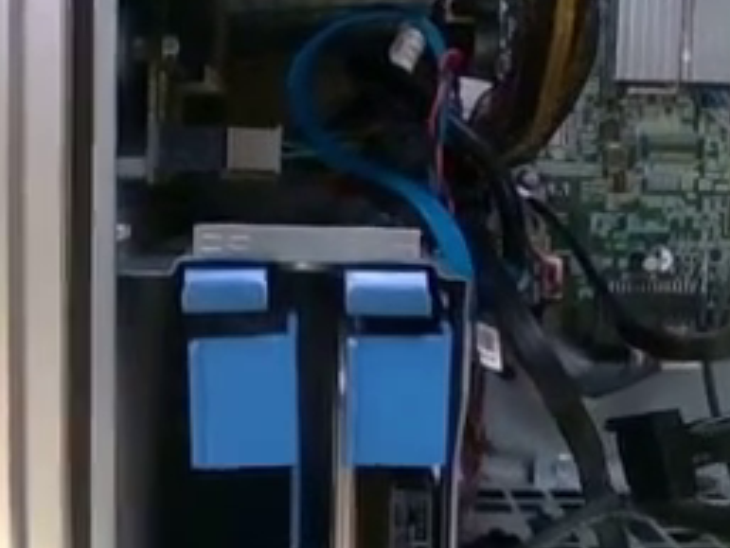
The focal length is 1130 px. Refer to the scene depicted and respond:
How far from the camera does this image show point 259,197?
272 mm

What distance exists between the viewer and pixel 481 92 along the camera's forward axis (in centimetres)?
30.8

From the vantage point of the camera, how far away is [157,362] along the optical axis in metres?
0.245

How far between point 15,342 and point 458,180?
0.178 meters

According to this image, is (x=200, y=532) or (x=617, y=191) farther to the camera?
(x=617, y=191)

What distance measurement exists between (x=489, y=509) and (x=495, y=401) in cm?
4.1

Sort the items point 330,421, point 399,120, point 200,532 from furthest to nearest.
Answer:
point 200,532 > point 399,120 > point 330,421

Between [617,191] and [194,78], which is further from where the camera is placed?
[617,191]

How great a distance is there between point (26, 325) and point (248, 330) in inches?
7.14

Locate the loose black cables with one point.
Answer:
(700, 325)

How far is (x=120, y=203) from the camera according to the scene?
0.729ft

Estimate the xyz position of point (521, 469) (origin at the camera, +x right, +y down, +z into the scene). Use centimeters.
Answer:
(5.2, 6.5, 37.8)

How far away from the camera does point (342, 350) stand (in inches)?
8.75

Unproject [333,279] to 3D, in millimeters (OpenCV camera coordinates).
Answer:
(-6, 1, 224)

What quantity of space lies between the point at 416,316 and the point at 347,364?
1.6 cm

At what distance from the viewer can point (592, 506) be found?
28.4 centimetres

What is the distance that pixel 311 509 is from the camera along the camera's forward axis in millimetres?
253

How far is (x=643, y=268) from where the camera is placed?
1.177 ft
